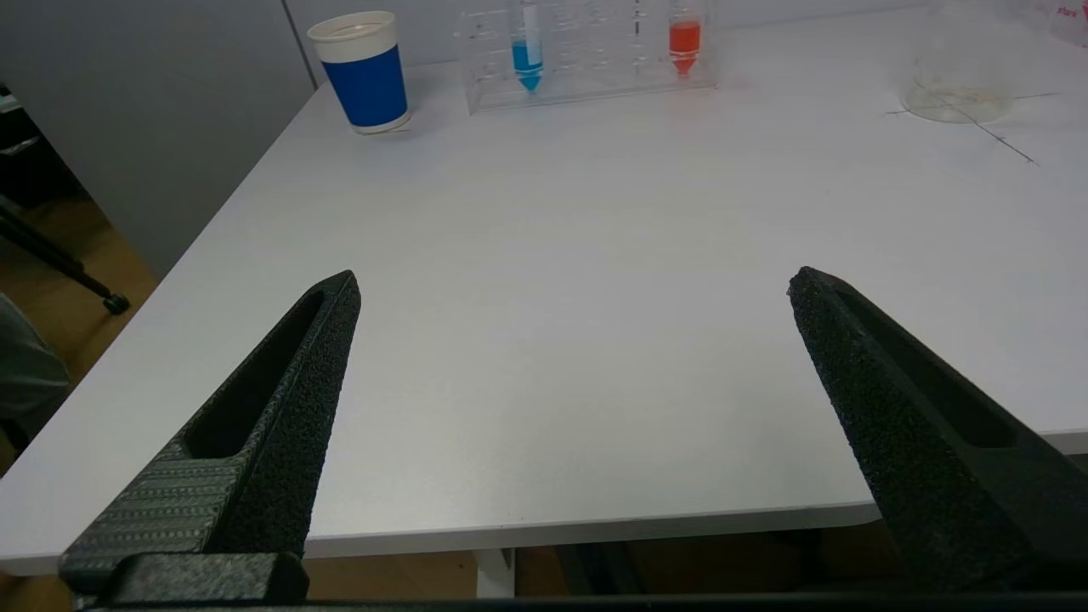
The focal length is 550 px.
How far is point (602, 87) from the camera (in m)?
0.541
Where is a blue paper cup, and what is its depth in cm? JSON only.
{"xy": [353, 39], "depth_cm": 46.9}
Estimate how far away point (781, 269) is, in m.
0.315
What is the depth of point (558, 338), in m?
0.298
